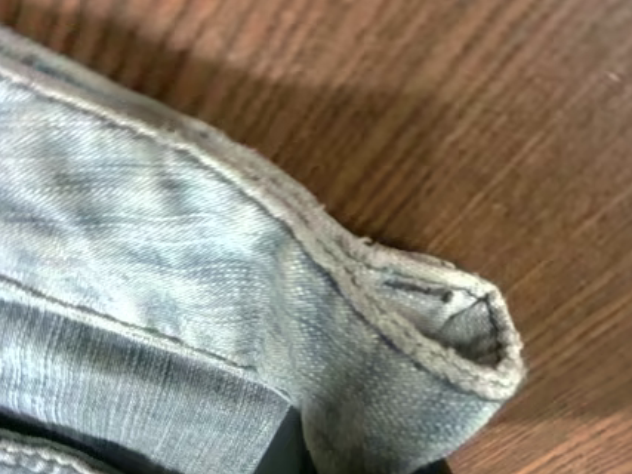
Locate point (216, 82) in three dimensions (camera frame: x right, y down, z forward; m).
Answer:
(-0.015, -0.023, 0.074)

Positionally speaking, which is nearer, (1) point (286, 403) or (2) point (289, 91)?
(2) point (289, 91)

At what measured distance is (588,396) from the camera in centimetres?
8.7

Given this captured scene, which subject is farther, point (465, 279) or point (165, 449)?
point (165, 449)

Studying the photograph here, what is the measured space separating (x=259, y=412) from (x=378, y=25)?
0.075m

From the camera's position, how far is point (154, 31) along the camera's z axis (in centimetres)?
7.3

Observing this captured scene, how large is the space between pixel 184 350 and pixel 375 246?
0.044m

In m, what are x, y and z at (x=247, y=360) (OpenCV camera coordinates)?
(-0.013, 0.023, 0.092)

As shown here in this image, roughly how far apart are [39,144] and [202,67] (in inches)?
1.19

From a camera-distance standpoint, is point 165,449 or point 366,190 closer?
point 366,190

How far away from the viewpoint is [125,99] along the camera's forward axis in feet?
0.252

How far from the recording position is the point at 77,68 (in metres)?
0.077

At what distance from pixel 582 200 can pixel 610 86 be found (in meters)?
0.017

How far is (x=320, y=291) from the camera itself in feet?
0.250

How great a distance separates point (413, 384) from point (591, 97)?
0.049 meters

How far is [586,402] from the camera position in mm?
87

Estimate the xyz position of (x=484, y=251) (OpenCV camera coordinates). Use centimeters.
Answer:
(2.8, 0.2, 7.8)

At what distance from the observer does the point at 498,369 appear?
0.074 metres

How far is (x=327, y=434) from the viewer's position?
74mm

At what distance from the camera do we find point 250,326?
0.290 feet

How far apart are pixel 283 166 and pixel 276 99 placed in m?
0.011
